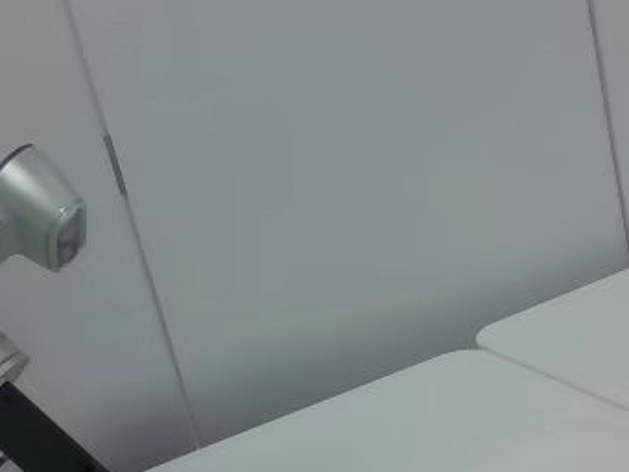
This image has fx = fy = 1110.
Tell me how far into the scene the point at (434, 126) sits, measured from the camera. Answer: About 85.7 cm.
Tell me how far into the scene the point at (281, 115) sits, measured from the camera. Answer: About 81.5 cm.
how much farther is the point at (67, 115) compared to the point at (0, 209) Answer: About 24.4 cm.
